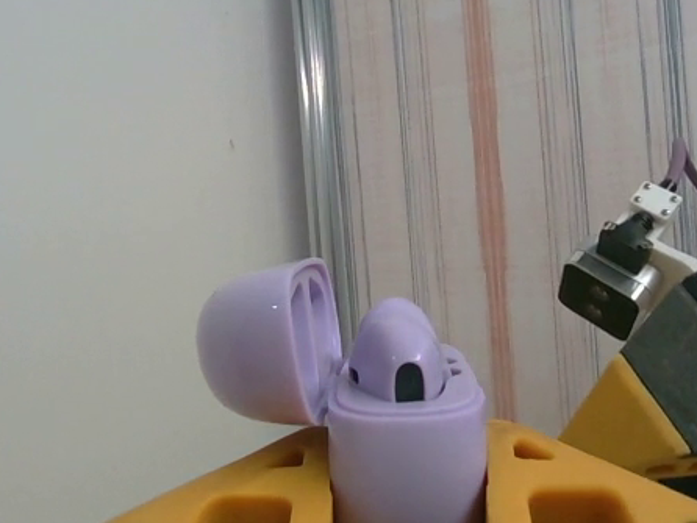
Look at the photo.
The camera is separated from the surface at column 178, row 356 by 762 millimetres.
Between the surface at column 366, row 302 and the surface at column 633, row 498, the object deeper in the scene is the surface at column 366, row 302.
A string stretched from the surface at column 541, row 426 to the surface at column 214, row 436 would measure 414 millimetres.
